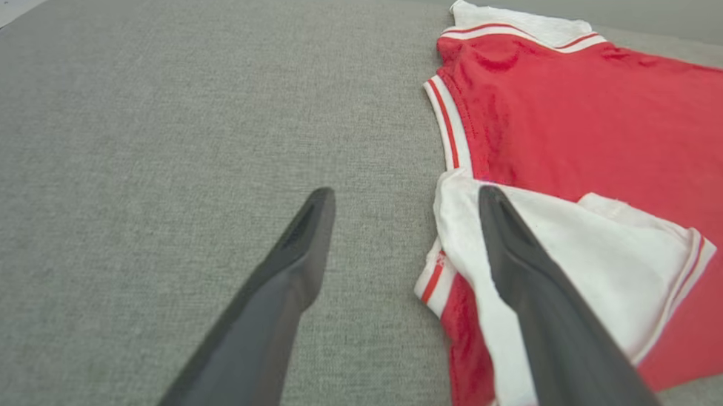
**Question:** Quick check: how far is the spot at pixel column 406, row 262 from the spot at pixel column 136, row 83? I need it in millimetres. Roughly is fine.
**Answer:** 195

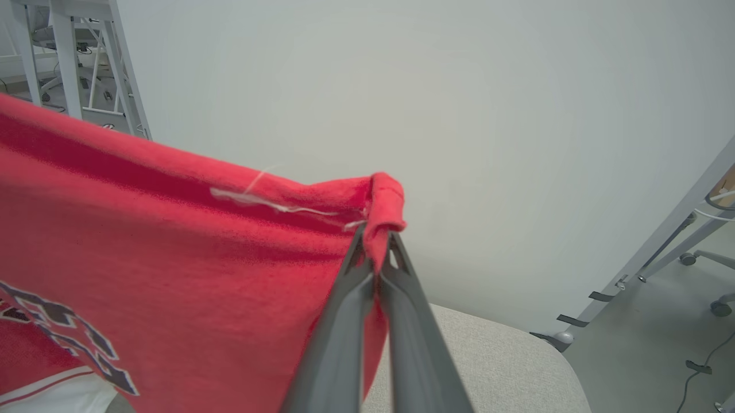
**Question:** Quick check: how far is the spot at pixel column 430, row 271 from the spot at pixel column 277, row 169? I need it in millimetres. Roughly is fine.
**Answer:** 414

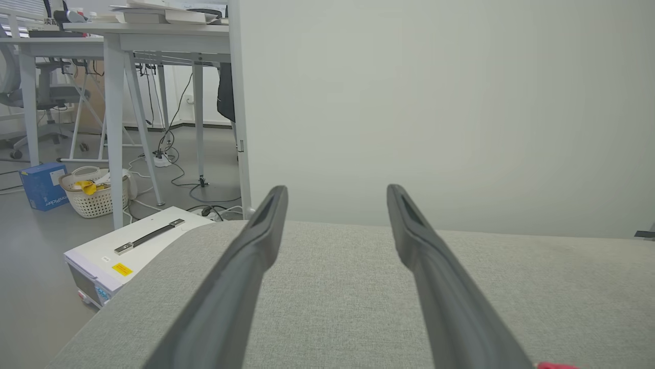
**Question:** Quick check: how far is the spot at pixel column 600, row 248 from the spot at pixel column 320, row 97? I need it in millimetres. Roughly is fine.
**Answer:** 612

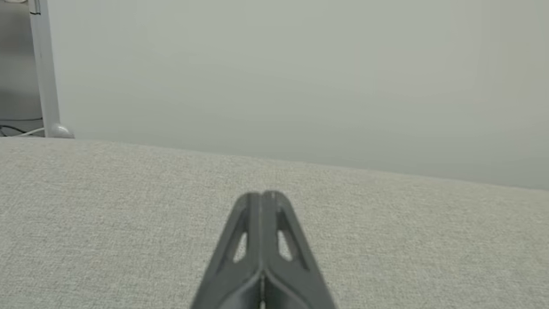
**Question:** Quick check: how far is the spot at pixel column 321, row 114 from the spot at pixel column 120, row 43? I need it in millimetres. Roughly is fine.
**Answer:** 298

